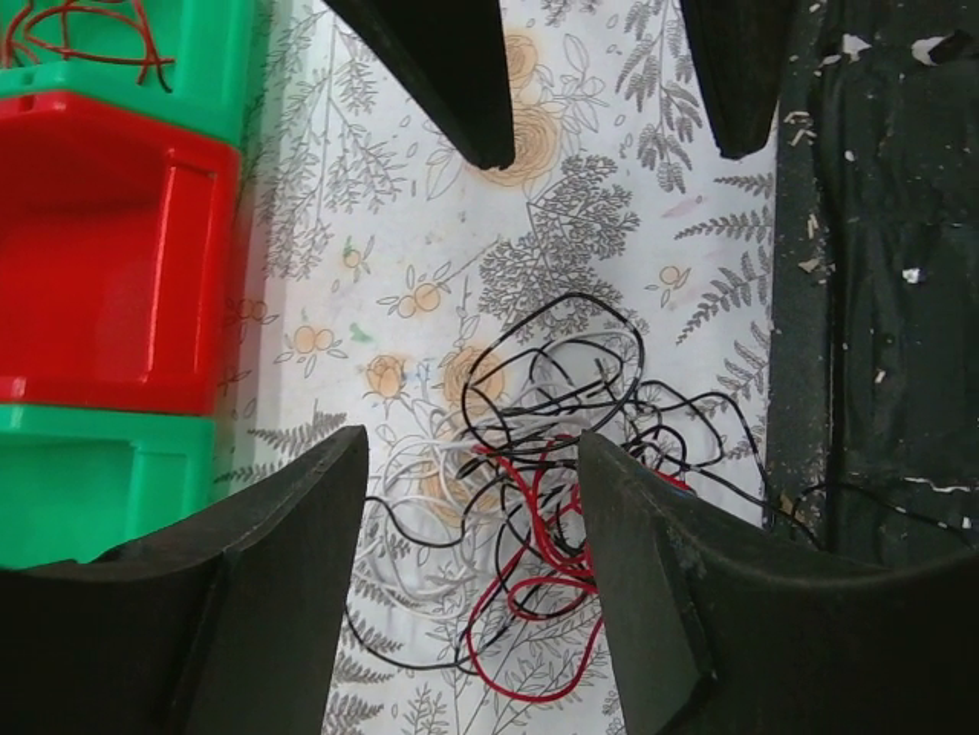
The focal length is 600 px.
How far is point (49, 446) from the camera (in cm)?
29.9
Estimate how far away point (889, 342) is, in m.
0.222
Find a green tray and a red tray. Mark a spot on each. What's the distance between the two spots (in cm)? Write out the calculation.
Green tray: pixel (94, 481), depth ≈ 29.0 cm
Red tray: pixel (117, 199), depth ≈ 30.0 cm
Gap in the image plane ≈ 14.0 cm
Depth gap = 30.0 - 29.0 = 1.0 cm
Total distance = √(gap in the image plane² + depth gap²) = √(14.0² + 1.0²) = 14.0 cm
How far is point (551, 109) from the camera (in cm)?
26.3
